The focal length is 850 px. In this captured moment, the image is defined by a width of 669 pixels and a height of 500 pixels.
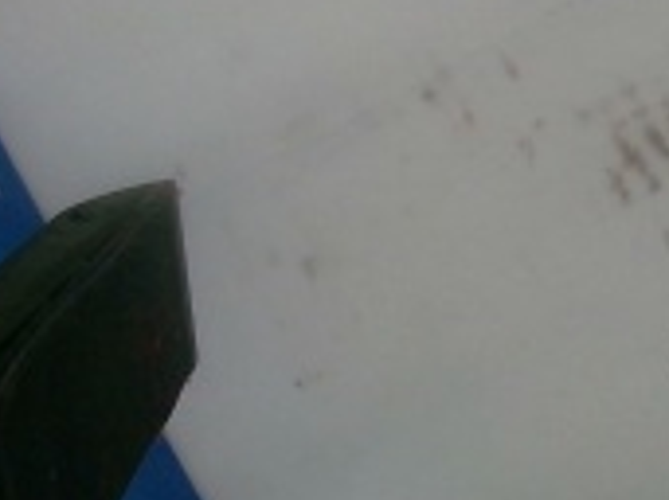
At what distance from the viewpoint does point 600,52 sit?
0.283 metres

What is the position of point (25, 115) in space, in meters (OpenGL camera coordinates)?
(-0.102, 0.046, -0.298)

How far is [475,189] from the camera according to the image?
0.953ft

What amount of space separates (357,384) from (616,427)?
91 millimetres

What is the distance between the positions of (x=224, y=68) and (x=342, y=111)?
42 mm

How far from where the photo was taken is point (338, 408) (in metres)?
0.298

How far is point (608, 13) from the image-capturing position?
28.2 cm

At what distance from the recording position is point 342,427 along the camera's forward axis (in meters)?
0.298

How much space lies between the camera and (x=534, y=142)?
0.288 meters

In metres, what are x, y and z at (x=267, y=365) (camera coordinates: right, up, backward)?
(-0.021, -0.038, -0.299)

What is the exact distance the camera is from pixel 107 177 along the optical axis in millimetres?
298

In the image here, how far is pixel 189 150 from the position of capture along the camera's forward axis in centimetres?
29.6

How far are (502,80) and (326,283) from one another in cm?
9.3

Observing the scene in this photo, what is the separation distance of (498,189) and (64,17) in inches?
6.23

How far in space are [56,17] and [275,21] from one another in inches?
2.88

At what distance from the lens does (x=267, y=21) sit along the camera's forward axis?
0.954 feet

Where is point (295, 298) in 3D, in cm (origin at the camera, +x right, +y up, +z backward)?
(-1.2, -1.6, -29.7)

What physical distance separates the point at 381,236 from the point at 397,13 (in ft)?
0.253
